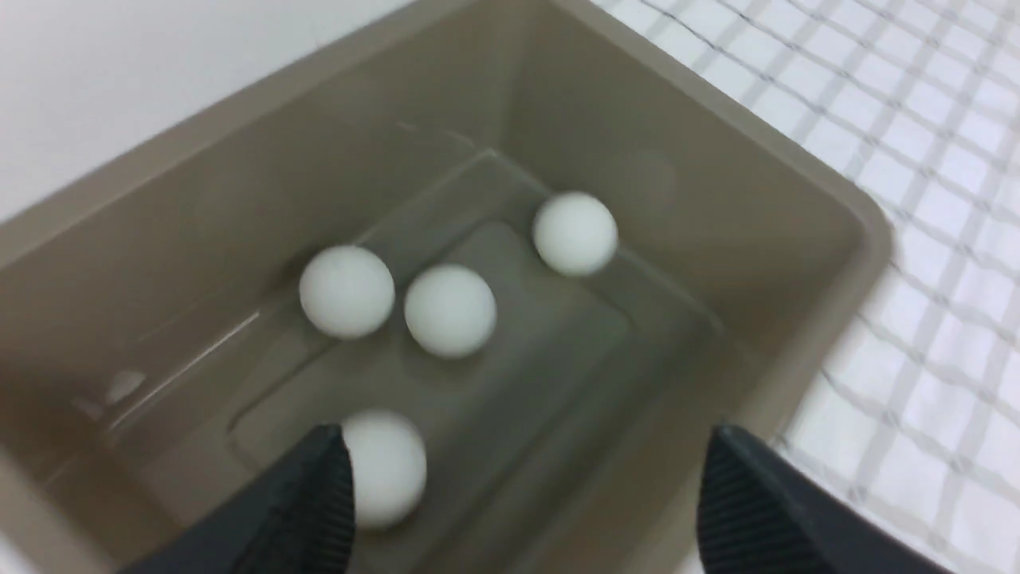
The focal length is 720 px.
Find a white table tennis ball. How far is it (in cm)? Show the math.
Position in the image: (451, 301)
Endpoints: (417, 277), (483, 344)
Span in the image = √((483 − 417)² + (344 − 277)²) = 94 px
True span ≈ 4.1 cm
Depth = focal length × true span / span in the image = 720 × 4.1 / 94 = 31.4 cm
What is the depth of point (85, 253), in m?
0.24
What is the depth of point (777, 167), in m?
0.31
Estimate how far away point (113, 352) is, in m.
0.28
